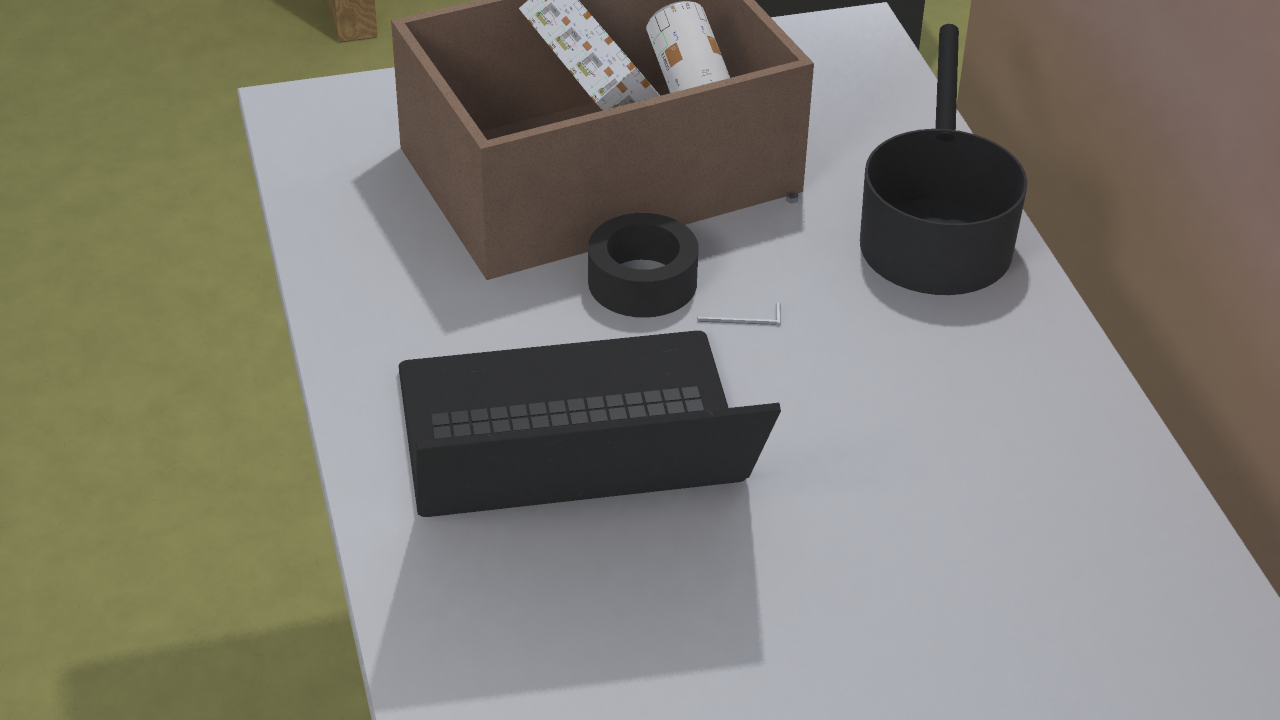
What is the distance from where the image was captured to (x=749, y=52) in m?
2.321

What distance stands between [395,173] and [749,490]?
2.040ft

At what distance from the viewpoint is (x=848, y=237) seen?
2260 mm

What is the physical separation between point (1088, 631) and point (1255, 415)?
402mm

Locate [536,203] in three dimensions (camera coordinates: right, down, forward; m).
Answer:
(-0.107, -0.162, 2.159)

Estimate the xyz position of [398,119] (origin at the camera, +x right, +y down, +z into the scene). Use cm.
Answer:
(-27.2, -27.1, 234.3)

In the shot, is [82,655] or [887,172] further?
[82,655]

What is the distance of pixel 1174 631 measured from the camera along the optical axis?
72.62 inches

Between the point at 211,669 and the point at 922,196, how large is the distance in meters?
1.194

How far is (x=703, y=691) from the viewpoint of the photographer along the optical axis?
70.28 inches

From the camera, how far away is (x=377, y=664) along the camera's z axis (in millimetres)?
1802

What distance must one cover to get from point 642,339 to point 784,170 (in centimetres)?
30.1

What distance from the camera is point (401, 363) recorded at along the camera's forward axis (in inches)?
81.75

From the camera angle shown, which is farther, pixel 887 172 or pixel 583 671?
pixel 887 172

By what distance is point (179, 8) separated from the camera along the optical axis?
4058 millimetres

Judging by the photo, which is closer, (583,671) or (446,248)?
(583,671)

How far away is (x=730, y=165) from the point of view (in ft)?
7.369

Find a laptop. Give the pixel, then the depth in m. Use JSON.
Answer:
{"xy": [571, 399], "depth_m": 2.039}
